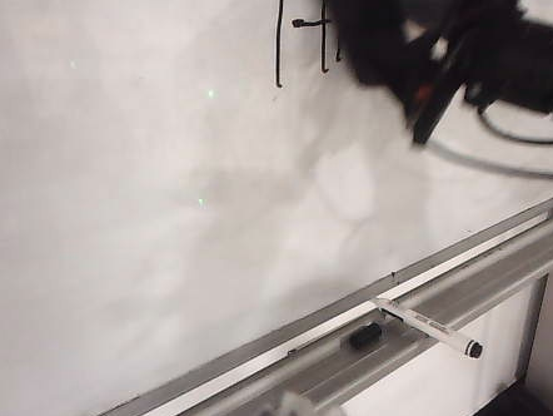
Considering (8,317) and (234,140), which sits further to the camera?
(234,140)

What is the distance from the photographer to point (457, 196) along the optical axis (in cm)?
62.7

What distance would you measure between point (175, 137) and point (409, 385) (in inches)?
43.47

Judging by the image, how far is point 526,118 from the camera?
0.65 metres

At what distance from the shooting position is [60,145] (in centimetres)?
33.9

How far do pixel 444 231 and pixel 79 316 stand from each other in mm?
409

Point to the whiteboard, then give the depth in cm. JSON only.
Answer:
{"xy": [105, 150], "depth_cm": 35.7}

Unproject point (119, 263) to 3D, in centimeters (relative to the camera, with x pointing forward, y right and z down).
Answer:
(39.4, -10.5, 3.7)

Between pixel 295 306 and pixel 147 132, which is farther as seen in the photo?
pixel 295 306

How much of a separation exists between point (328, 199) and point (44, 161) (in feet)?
0.78

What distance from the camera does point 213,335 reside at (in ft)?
1.56

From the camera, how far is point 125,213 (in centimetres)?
38.2

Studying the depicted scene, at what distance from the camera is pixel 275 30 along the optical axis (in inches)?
15.51

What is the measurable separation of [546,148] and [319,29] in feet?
1.44

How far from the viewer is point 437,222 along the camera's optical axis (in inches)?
24.49

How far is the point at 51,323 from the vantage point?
0.38 m

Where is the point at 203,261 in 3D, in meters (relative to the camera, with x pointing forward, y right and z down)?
(0.438, -0.055, 0.040)

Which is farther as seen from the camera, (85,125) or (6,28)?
(85,125)
